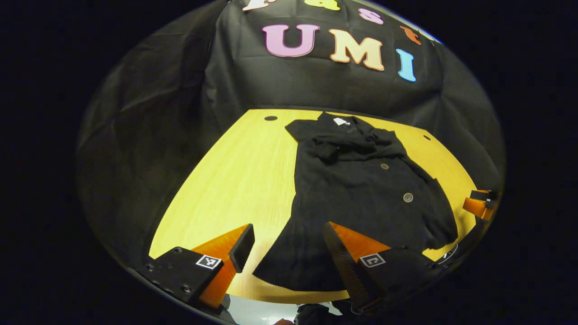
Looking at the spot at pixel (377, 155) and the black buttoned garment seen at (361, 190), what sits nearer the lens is the black buttoned garment seen at (361, 190).
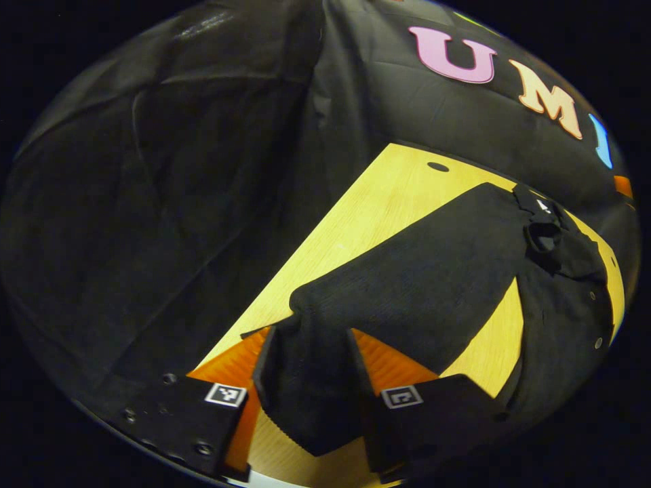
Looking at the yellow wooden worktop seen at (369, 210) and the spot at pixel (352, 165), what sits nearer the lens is the yellow wooden worktop seen at (369, 210).
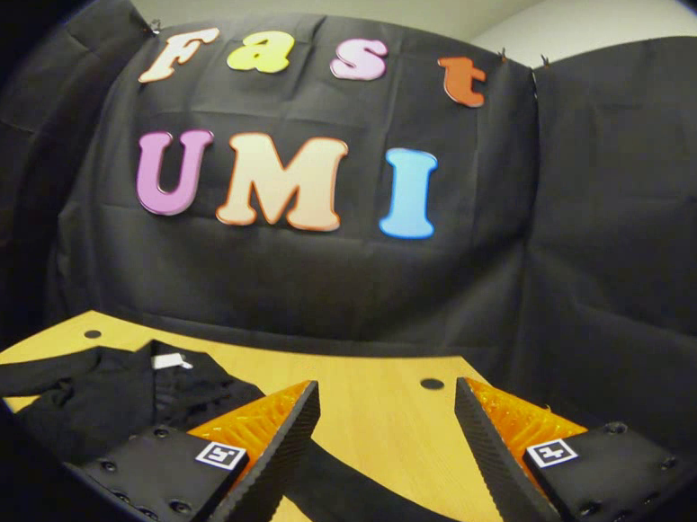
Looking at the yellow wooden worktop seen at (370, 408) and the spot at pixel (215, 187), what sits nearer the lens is the yellow wooden worktop seen at (370, 408).
